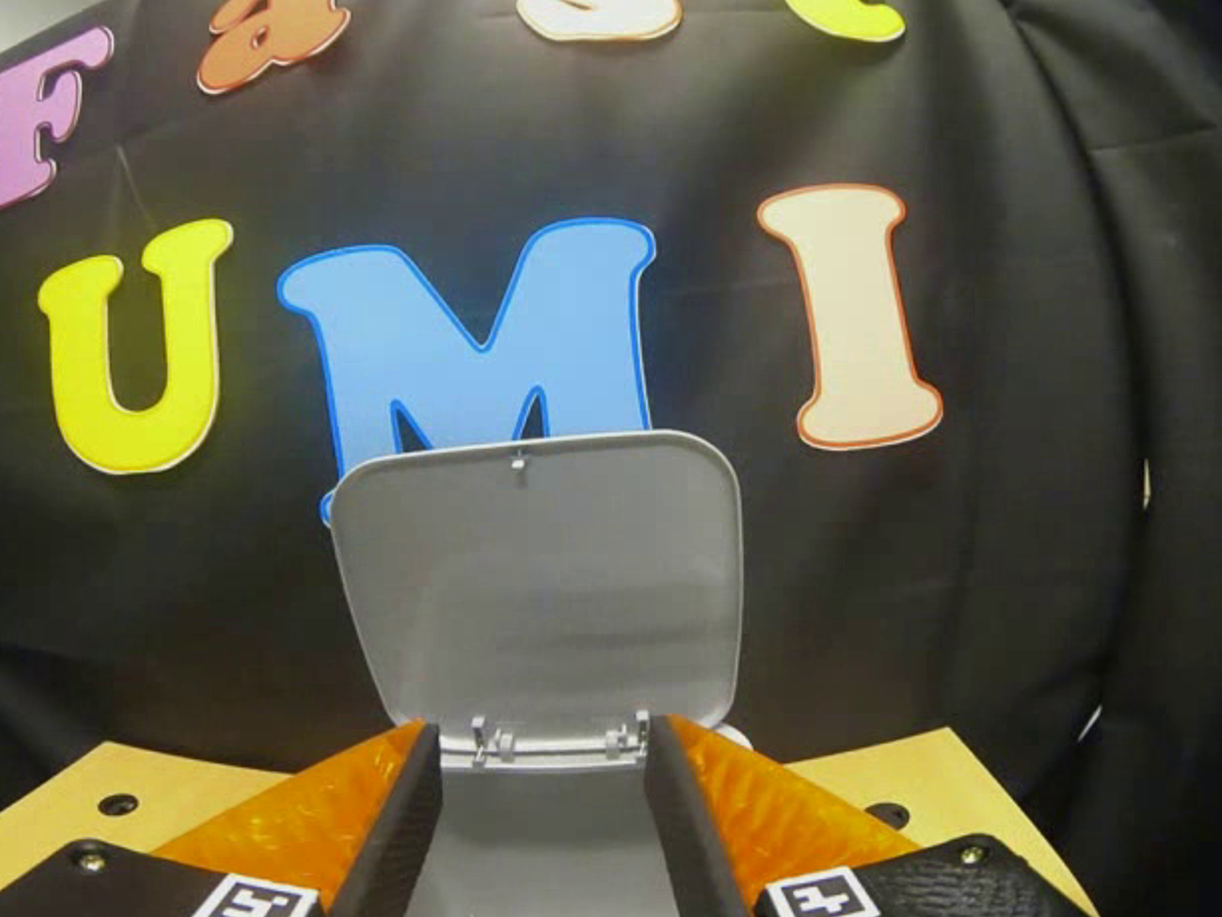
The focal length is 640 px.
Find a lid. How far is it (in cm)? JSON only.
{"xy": [537, 549], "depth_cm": 27.8}
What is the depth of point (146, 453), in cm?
57.3
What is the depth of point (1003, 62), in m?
0.480
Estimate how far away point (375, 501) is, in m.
0.271
